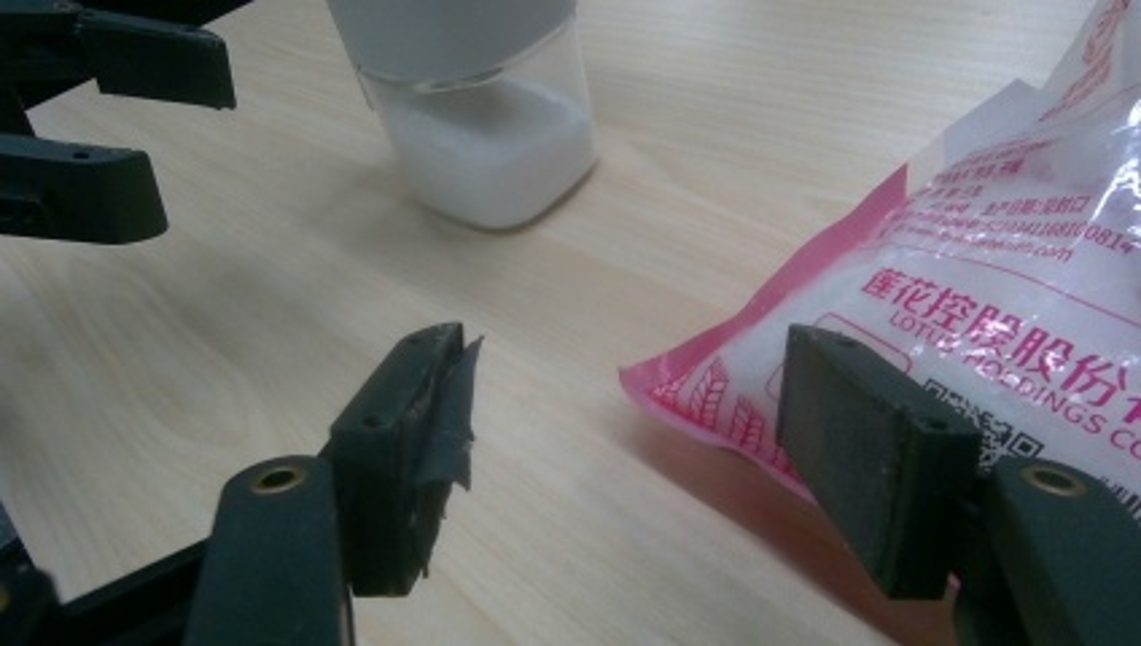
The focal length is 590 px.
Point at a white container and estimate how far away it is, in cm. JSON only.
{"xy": [469, 65], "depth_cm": 18.8}
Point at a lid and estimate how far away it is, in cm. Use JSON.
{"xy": [418, 41], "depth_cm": 18.2}
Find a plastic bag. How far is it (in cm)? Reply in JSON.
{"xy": [972, 273], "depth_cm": 11.5}
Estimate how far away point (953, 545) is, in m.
0.067
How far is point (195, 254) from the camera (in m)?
0.272
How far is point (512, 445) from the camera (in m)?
0.176
